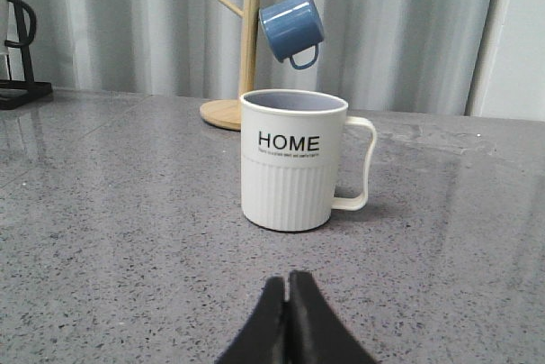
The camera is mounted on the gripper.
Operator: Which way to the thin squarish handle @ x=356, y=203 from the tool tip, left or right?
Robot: right
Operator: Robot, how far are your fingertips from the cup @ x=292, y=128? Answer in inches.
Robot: 8.1
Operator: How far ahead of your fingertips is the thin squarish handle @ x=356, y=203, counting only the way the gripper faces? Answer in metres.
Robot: 0.242
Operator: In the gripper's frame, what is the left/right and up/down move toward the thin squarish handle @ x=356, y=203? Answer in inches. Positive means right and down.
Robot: 2.1, 2.7
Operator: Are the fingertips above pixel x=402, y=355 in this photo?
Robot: yes
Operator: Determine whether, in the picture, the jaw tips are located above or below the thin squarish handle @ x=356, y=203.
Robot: below
